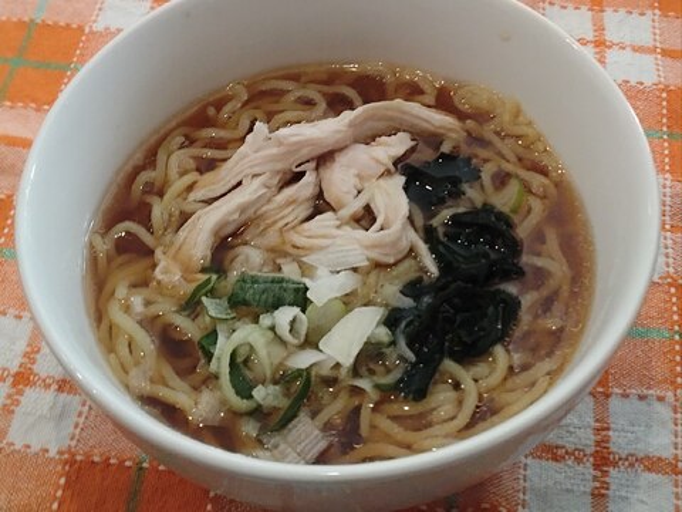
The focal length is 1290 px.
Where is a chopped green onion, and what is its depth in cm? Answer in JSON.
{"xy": [267, 292], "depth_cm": 36.0}
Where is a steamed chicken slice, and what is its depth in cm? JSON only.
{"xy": [320, 142], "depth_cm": 39.5}
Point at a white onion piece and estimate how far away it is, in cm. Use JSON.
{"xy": [296, 443], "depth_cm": 34.1}
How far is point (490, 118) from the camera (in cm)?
41.0
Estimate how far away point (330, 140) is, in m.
0.396
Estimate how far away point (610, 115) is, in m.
0.360
